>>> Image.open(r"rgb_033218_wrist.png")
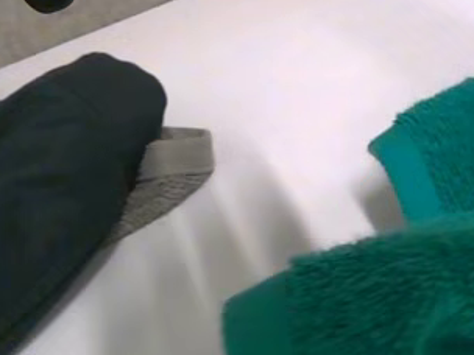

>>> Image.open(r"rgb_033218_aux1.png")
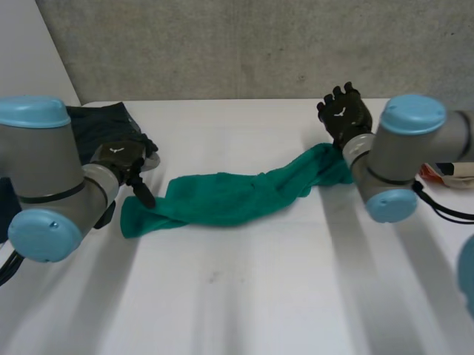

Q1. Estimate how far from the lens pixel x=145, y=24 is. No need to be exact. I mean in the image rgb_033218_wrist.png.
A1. about 60 cm

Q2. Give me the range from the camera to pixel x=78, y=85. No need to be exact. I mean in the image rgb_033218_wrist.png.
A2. about 30 cm

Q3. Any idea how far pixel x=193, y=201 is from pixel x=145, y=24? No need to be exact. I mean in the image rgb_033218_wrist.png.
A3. about 34 cm

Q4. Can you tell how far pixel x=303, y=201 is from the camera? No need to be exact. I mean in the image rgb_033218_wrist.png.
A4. about 28 cm

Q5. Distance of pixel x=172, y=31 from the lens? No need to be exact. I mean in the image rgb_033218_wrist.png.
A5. about 55 cm

